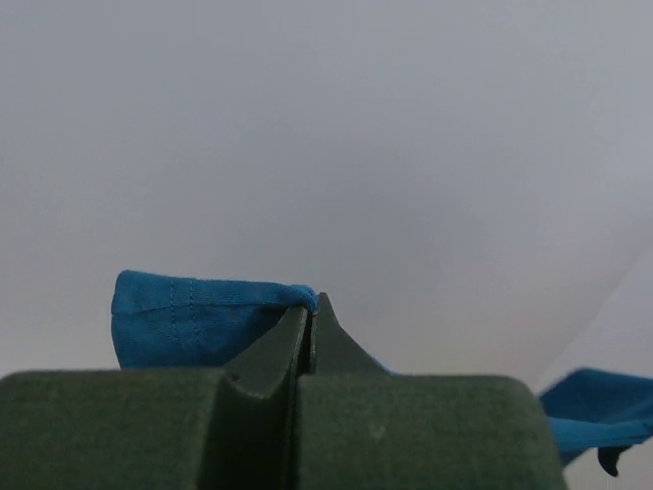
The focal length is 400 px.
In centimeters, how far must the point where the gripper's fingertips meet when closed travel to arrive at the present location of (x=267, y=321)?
2.0

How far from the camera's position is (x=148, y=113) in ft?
1.14

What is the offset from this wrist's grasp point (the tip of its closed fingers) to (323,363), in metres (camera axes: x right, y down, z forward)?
(0.005, 0.005, -0.068)

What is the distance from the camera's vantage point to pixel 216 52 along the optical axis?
1.103 feet

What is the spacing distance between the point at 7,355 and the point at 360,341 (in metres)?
0.45

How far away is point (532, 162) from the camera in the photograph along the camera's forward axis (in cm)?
52.1

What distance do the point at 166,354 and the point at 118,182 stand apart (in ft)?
0.94

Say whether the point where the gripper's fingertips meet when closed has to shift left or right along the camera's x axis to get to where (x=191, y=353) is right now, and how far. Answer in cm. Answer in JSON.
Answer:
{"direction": "left", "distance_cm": 4.2}

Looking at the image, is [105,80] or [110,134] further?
[110,134]

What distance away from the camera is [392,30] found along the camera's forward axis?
1.218 feet

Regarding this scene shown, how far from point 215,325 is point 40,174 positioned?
0.32 metres

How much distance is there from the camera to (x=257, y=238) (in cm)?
45.5

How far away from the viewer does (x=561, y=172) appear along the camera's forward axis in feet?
1.79

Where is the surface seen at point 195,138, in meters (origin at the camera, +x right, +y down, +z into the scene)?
(-0.124, -0.104, 0.370)

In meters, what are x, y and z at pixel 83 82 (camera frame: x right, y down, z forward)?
(-0.199, -0.135, 0.319)

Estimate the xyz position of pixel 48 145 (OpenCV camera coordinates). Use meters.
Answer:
(-0.239, -0.089, 0.337)

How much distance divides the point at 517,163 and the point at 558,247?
0.21m

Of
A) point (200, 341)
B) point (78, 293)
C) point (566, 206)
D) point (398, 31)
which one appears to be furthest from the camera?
point (566, 206)

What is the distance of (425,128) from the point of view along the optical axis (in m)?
0.44

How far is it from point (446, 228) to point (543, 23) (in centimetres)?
25.1

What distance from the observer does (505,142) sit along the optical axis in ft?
1.60

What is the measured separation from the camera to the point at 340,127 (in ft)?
1.34

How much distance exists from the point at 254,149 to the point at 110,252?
183 mm

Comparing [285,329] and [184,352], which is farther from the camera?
[184,352]

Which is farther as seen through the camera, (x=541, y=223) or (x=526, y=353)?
(x=526, y=353)

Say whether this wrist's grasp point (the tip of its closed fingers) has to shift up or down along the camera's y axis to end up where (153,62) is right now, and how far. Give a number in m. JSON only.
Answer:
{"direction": "up", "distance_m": 0.173}

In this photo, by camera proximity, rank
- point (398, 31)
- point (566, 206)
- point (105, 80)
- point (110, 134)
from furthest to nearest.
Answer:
point (566, 206) → point (398, 31) → point (110, 134) → point (105, 80)
